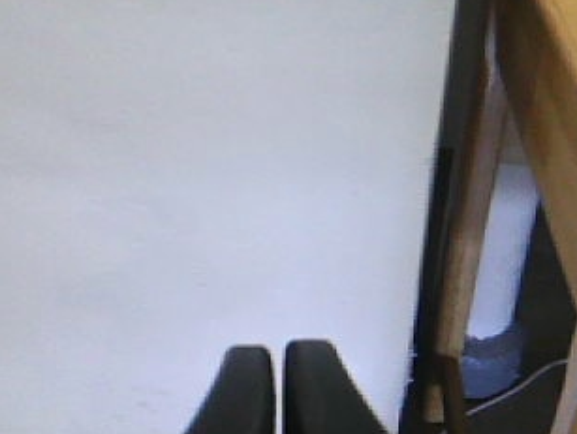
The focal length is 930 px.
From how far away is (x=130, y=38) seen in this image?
0.752m

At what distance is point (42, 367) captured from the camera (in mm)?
991

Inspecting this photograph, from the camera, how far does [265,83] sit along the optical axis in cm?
77.4

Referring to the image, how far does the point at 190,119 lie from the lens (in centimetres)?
79.7

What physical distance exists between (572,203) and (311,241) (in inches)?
12.28

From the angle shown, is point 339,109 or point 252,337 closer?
point 339,109

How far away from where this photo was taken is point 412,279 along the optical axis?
0.894 metres

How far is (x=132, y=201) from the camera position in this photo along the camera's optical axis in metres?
0.853

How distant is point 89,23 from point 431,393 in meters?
0.699

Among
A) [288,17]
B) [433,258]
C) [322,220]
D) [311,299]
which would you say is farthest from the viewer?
[433,258]

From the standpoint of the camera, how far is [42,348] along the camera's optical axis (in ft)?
3.196

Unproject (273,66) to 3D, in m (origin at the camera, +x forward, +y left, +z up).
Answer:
(0.763, 0.012, 0.124)

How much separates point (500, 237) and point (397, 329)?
0.885 feet

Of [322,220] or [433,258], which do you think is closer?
[322,220]

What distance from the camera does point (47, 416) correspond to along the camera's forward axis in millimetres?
1038

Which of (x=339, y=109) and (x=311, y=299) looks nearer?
(x=339, y=109)

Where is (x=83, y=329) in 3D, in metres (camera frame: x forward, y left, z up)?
(0.954, 0.209, -0.115)

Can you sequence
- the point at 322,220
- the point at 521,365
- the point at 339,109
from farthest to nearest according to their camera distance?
the point at 521,365
the point at 322,220
the point at 339,109

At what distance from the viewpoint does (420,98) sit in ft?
2.547

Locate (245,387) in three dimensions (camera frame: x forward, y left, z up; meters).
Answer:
(0.103, 0.005, -0.019)

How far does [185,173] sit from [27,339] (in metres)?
0.275

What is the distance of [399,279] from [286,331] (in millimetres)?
132

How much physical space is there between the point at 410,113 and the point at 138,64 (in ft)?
0.763
